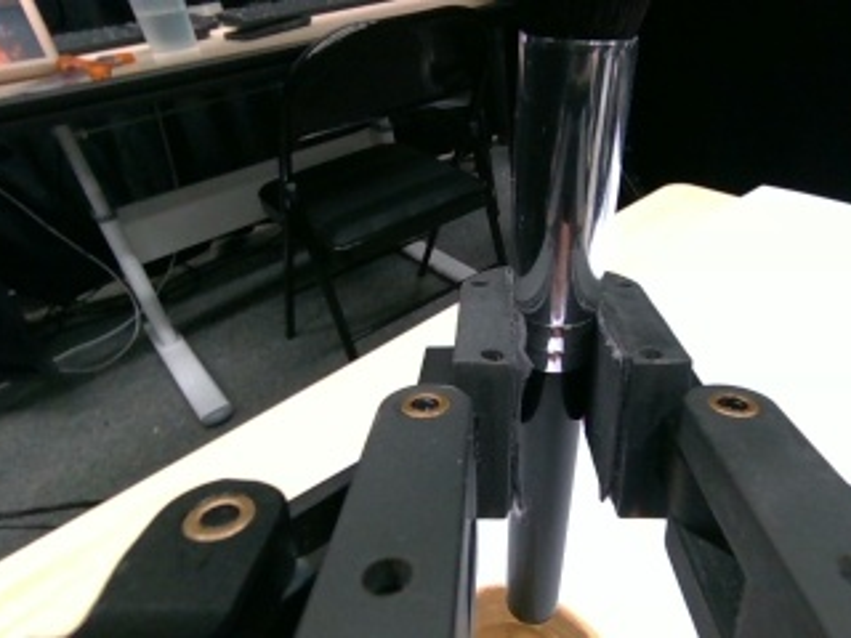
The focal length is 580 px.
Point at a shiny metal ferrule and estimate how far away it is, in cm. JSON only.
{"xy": [575, 73], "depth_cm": 7.2}
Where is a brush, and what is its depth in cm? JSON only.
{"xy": [575, 33], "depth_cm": 7.1}
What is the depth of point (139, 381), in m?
1.419
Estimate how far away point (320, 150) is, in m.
1.480
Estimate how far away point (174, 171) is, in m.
1.436
